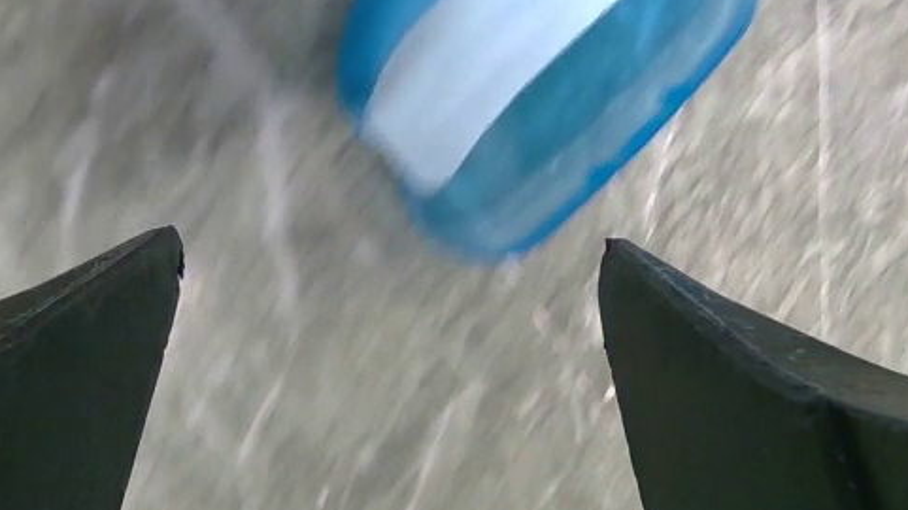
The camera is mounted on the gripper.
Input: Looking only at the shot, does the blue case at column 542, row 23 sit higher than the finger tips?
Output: yes
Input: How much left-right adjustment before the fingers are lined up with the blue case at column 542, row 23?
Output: 0.045 m right
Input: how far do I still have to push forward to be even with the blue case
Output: 0.104 m
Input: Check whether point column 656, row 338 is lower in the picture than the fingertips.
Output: yes
